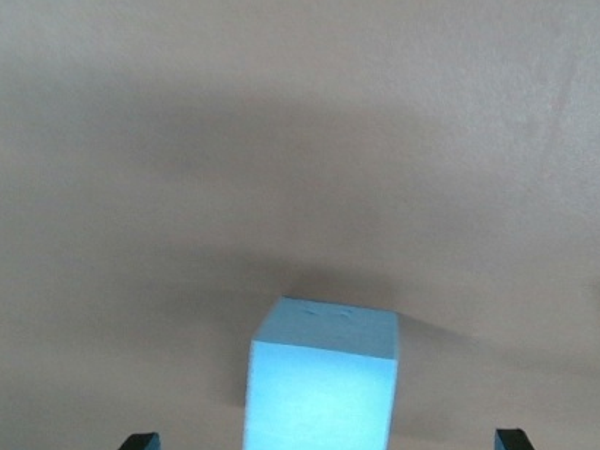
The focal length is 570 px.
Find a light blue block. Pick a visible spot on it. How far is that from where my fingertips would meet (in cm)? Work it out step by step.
Where the fingertips would meet: at (328, 440), depth ≈ 16.4 cm
Light blue block: at (324, 357), depth ≈ 23.4 cm
Ahead = object depth − fingertip depth = 23.4 − 16.4 = 7.0 cm
Right of the fingertips ≈ -0.6 cm
Down from the fingertips ≈ -0.9 cm
Total distance = √(ahead² + right² + down²) = √(7.0² + (-0.6)² + (-0.9)²) = 7.1 cm
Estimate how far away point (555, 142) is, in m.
0.266
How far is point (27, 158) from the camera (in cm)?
28.0
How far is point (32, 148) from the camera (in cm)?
27.9
